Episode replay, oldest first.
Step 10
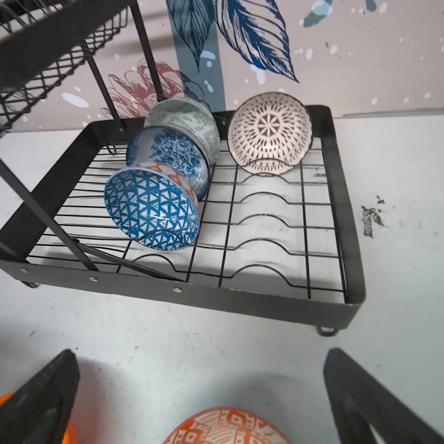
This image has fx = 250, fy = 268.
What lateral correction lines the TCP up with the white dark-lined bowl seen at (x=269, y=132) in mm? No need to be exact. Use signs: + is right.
+108

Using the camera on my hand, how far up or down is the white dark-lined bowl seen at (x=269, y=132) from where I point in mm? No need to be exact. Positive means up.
+26

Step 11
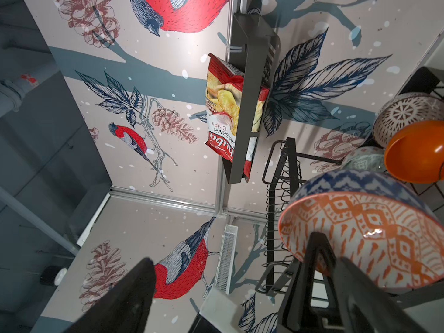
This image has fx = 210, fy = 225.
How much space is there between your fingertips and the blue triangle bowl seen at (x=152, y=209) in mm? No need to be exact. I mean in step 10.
233

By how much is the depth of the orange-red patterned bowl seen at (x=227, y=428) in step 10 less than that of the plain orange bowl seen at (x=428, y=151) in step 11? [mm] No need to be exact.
163

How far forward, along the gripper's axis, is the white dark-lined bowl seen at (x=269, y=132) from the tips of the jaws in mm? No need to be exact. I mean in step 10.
335

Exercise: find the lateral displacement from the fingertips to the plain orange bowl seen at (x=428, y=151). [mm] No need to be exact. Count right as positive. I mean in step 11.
+305

